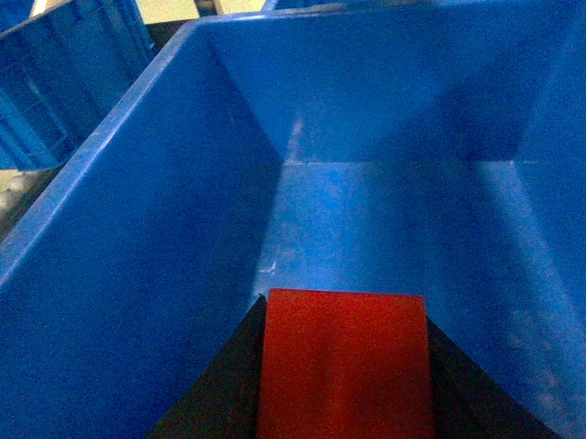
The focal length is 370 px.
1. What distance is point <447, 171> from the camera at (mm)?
~414 mm
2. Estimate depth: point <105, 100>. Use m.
~0.605 m
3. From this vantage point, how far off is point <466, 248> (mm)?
~346 mm
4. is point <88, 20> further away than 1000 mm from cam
no
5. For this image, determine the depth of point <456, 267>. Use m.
~0.334 m
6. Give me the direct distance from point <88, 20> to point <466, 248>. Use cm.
~64.4 cm
